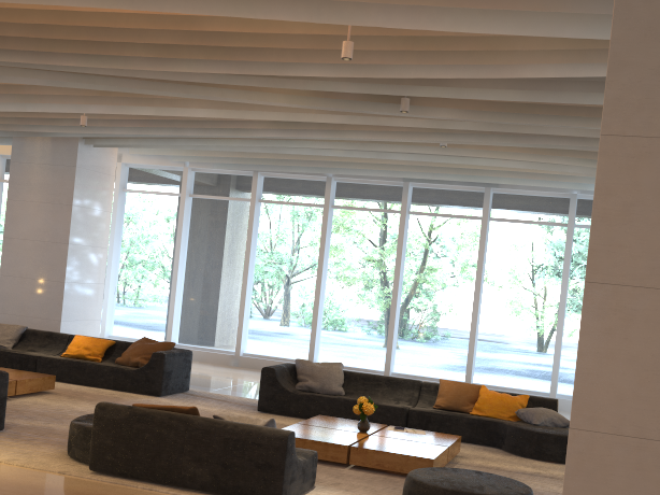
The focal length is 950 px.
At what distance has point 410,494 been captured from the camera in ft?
22.9

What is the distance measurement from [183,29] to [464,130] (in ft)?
13.4

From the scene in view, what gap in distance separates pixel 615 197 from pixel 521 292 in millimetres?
11963

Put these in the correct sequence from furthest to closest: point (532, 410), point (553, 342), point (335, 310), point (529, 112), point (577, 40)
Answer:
1. point (335, 310)
2. point (553, 342)
3. point (532, 410)
4. point (529, 112)
5. point (577, 40)

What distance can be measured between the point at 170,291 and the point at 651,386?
14.4 metres

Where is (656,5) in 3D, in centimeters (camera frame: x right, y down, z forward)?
(136, -100, 405)

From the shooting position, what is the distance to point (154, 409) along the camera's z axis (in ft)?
24.8

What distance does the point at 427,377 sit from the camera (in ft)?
52.9

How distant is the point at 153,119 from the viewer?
13.2 m

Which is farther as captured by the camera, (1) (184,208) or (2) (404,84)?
(1) (184,208)

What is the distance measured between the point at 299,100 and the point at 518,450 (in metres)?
4.49

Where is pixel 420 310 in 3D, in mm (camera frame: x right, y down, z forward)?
(1550, 1077, 16282)

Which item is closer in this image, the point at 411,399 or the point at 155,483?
the point at 155,483

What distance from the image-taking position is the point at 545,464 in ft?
33.4

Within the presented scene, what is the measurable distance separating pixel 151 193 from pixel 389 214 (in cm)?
457

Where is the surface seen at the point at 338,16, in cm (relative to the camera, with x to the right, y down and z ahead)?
(5, -157, 657)

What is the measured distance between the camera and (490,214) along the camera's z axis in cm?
1603

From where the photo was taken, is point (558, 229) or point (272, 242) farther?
point (272, 242)

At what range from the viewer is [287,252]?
55.9 ft

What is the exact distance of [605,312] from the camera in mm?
4030

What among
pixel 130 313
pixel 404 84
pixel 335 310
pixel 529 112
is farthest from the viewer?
pixel 130 313

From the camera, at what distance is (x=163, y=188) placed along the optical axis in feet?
58.5

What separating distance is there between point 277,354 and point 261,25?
9.71 meters
